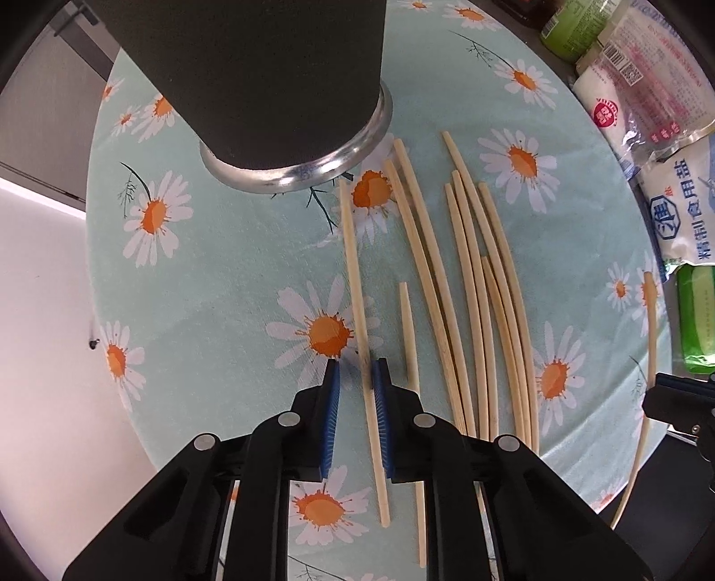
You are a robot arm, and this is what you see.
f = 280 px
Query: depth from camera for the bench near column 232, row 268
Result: 13.1 centimetres.
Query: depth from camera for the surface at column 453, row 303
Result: 13.0 centimetres.
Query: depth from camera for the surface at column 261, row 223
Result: 13.2 centimetres.
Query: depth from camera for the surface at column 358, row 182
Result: 13.3 centimetres.
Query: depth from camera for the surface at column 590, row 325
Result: 13.0 centimetres.
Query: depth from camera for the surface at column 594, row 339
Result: 12.9 centimetres.
